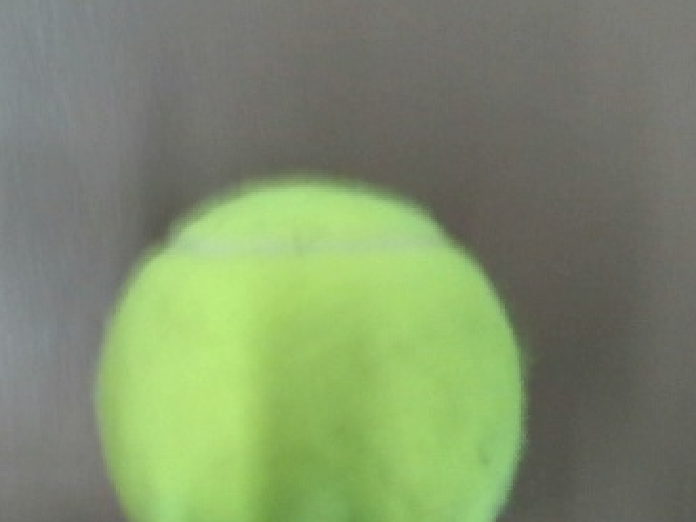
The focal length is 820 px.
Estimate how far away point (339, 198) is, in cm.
13.0
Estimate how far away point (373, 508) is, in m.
0.113
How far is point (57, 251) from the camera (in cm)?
15.2
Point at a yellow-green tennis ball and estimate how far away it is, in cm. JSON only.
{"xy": [308, 377], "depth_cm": 11.5}
